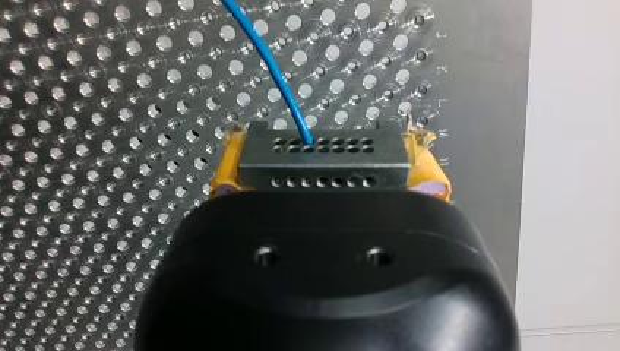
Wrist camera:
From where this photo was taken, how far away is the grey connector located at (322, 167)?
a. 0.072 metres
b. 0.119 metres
b
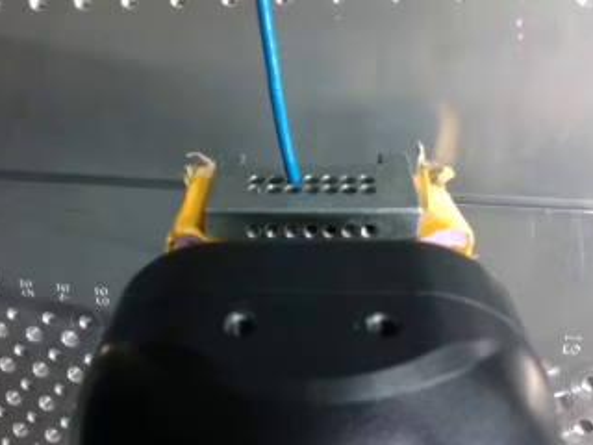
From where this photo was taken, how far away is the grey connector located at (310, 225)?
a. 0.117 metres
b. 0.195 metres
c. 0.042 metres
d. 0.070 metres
a
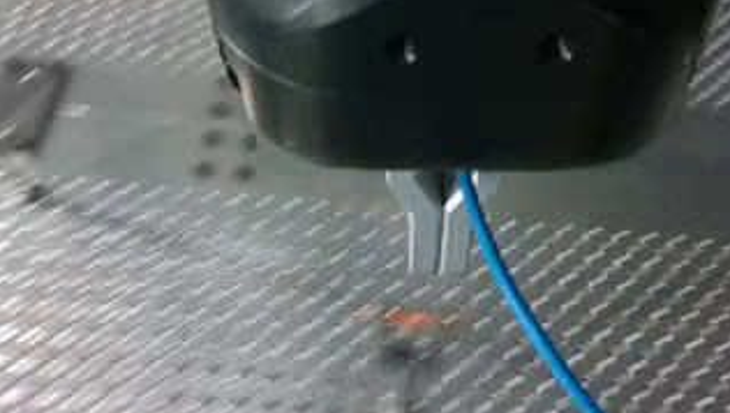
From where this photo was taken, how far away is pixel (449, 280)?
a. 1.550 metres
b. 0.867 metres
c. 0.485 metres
c
